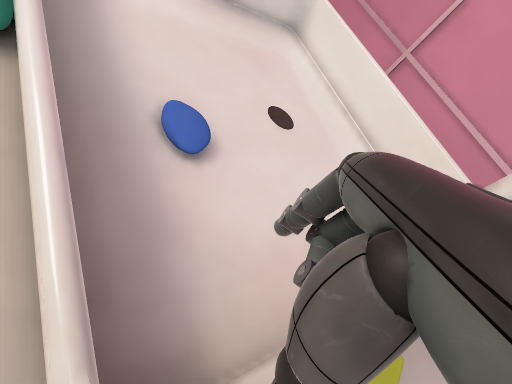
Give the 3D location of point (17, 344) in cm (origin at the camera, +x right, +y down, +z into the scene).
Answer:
(-16.6, 10.6, 20.1)

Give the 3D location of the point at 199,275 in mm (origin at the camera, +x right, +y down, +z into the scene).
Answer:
(-54, 80, 277)

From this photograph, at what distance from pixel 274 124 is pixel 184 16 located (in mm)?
269

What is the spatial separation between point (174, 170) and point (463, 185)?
0.290 meters

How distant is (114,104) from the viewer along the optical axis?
33.7 centimetres

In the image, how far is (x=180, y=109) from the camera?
359mm

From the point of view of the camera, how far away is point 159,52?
435mm

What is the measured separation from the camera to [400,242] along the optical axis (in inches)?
3.19

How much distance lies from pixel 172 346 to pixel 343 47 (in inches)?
27.70

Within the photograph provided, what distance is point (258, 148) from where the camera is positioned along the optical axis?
1.421ft

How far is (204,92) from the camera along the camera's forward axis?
439 mm

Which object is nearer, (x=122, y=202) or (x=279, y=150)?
(x=122, y=202)

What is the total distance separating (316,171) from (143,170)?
281 mm

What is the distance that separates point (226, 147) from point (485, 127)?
87.2 centimetres

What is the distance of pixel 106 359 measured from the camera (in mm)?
207

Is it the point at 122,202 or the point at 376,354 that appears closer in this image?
the point at 376,354

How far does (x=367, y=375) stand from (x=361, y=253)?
0.037 meters

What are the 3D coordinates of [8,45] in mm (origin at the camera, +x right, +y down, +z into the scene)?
(-281, -166, 327)

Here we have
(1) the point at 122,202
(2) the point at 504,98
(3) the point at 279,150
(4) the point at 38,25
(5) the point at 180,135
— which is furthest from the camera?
(2) the point at 504,98

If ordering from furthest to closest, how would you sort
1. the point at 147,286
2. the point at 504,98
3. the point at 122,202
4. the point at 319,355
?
the point at 504,98 → the point at 122,202 → the point at 147,286 → the point at 319,355

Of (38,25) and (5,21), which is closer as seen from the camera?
(38,25)

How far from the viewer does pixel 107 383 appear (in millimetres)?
200

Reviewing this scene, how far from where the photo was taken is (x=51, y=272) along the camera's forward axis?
12.5 cm
